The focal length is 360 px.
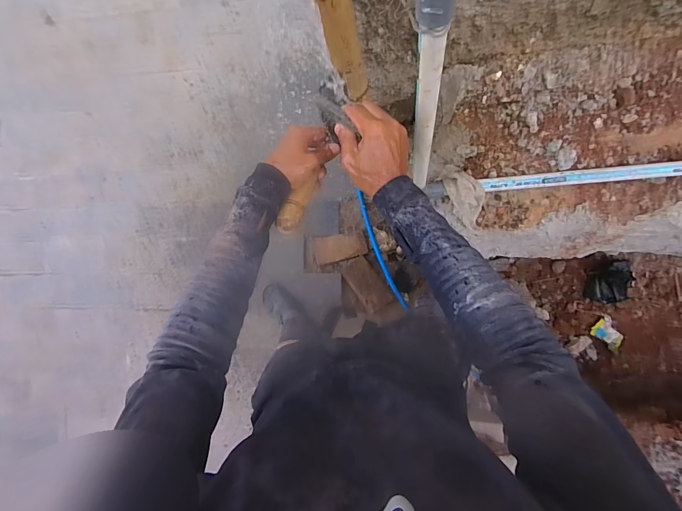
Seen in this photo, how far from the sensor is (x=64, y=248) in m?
1.639

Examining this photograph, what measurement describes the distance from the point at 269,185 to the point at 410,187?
0.548ft

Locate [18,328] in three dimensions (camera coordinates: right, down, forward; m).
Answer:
(-1.442, 0.325, 1.603)

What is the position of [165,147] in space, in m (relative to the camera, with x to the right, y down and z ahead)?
(-0.778, -0.478, 1.589)

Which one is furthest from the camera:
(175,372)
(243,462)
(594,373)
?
(594,373)

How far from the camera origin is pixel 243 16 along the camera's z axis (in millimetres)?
1637

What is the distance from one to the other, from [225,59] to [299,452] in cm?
174.8

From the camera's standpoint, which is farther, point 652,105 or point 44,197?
point 44,197

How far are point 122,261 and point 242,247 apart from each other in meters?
1.429

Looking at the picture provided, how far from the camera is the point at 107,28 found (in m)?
1.685

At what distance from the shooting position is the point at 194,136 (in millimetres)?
1569

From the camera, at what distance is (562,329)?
133.7cm

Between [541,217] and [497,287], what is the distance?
472mm

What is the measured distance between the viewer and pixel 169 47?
162.1 centimetres

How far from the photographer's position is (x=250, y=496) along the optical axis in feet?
0.744

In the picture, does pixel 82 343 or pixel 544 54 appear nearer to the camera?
pixel 544 54

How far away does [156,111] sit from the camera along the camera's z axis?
160.1 cm

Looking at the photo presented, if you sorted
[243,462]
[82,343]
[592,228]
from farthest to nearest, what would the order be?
[82,343]
[592,228]
[243,462]

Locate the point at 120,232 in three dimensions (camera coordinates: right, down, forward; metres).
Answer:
(-0.982, -0.102, 1.595)

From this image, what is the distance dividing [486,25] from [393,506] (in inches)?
26.13

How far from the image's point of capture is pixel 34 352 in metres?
1.602

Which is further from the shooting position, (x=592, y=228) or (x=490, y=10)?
(x=592, y=228)

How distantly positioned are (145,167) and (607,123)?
5.426ft
